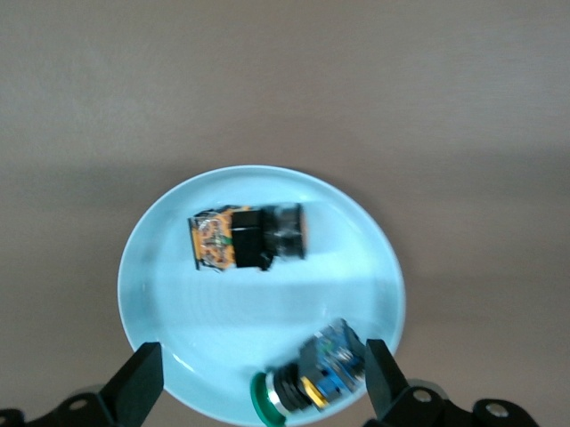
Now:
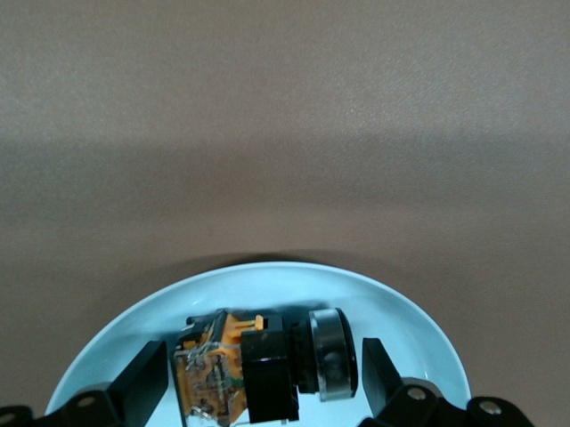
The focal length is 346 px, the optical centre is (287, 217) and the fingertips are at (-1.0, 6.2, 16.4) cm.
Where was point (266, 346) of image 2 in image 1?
[247, 219]
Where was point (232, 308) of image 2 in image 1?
[233, 205]
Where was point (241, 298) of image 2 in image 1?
[238, 197]
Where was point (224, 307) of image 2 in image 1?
[228, 204]
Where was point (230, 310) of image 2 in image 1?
[231, 206]
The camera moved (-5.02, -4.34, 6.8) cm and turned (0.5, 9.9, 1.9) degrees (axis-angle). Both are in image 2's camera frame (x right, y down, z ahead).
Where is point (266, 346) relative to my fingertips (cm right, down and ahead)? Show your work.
Same point in image 1: (247, 219)
Lens distortion: small
With the camera's turn undone = (247, 219) rotated by (-0.5, -9.9, -1.9) degrees = (185, 225)
Disparity in y = 225 - 346 = -121 px
Pixels from centre = 225 - 217 = 8 px
Depth = (focal length * move down - pixels from centre * move ahead) / disparity = (346 * (-4.34) - 8 * 6.8) / (-121) = (-1501.64 - 54.4) / (-121) = -1556.04 / (-121) = 12.9 cm
Right of the camera = (x - centre x) * depth / focal length = (266 - 287) * 12.9 / 346 = -0.8 cm
Down from the camera = (y - centre y) * depth / focal length = (346 - 217) * 12.9 / 346 = 4.8 cm
From the fingertips = (right, down, depth) - fingertips = (-0.8, 4.8, 12.9) - (-1.0, 6.2, 16.4) = (0.2, -1.4, -3.5) cm
Between the fingers? maybe
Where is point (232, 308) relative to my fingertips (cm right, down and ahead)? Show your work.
Same point in image 1: (233, 205)
Lens distortion: small
With the camera's turn undone = (233, 205) rotated by (-0.5, -9.9, -1.9) degrees = (169, 210)
Disparity in y = 210 - 308 = -98 px
Pixels from centre = 210 - 217 = -7 px
Depth = (focal length * move down - pixels from centre * move ahead) / disparity = (346 * (-4.34) - (-7) * 6.8) / (-98) = (-1501.64 - (-47.6)) / (-98) = -1454.04 / (-98) = 14.8 cm
Right of the camera = (x - centre x) * depth / focal length = (232 - 287) * 14.8 / 346 = -2.4 cm
Down from the camera = (y - centre y) * depth / focal length = (308 - 217) * 14.8 / 346 = 3.9 cm
From the fingertips = (right, down, depth) - fingertips = (-2.4, 3.9, 14.8) - (-1.0, 6.2, 16.4) = (-1.4, -2.3, -1.6) cm
Between the fingers? no
